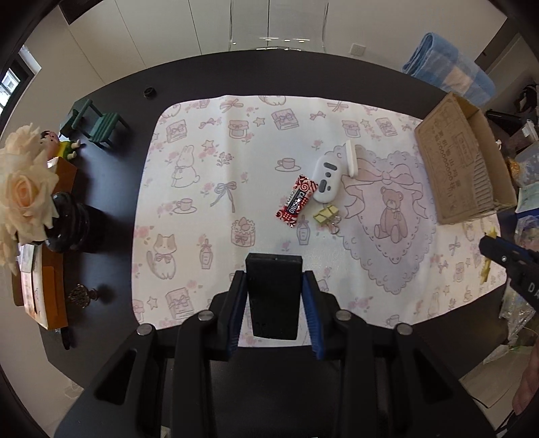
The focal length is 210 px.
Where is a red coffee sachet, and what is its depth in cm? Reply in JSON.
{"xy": [296, 200], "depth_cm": 26.2}
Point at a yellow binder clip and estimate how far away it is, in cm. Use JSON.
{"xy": [325, 215], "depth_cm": 26.3}
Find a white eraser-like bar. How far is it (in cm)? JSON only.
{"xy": [350, 158], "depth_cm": 28.0}
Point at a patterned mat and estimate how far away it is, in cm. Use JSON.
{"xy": [209, 141], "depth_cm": 29.2}
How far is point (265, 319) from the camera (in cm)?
12.9
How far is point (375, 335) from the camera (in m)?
0.069
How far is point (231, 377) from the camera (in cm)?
22.6
